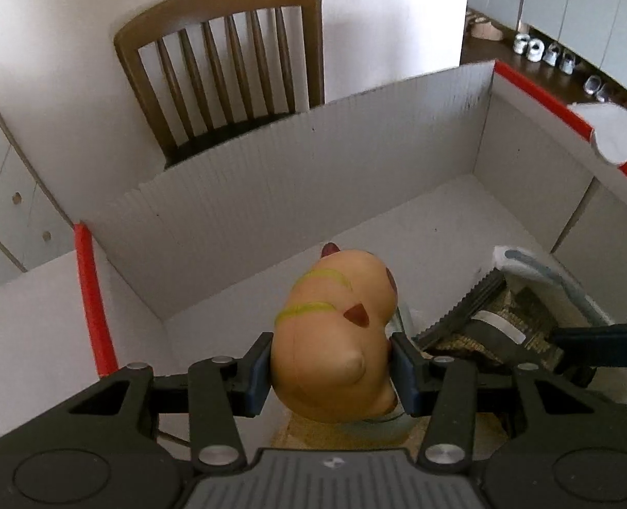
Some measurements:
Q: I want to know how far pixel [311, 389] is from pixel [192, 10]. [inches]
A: 32.4
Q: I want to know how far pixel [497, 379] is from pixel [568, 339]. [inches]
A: 3.2
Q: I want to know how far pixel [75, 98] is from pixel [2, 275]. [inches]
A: 17.1
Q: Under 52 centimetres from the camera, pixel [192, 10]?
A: nope
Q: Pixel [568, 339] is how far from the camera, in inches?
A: 5.5
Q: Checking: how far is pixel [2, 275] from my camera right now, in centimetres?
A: 54.6
